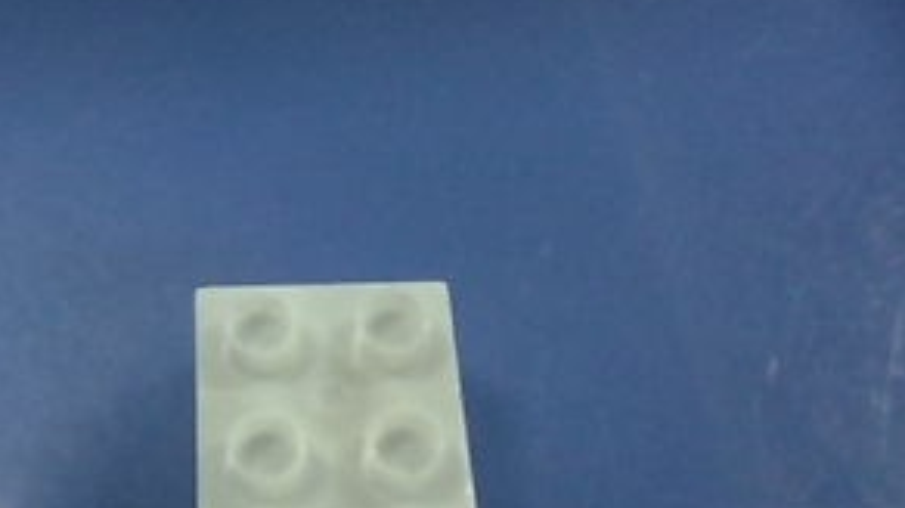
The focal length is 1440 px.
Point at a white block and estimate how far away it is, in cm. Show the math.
Pixel: (326, 388)
Opposite edges: (196, 409), (459, 401)
Span in the image = √((459 - 196)² + (409 - 401)²) = 263 px
Physical span ≈ 3.1 cm
Distance from the camera = focal length · physical span / span in the image = 1440 · 3.1 / 263 = 17.0 cm
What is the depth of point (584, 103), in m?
0.224
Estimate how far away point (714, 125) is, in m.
0.223
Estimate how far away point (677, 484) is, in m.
0.190
